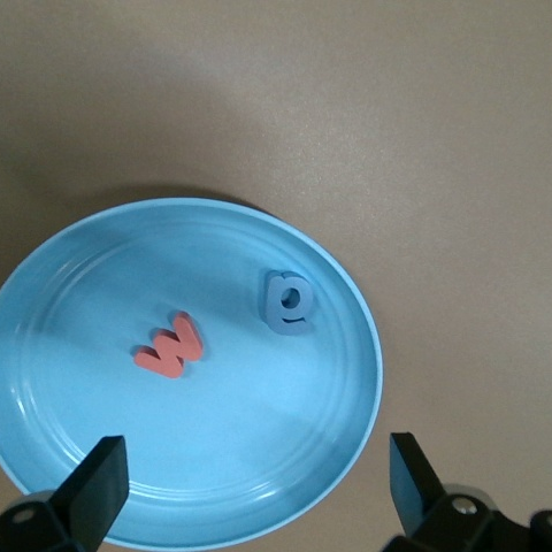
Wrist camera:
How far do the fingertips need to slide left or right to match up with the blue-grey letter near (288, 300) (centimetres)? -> right 1.1 cm
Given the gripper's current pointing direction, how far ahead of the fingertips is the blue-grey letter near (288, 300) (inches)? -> 2.8 in
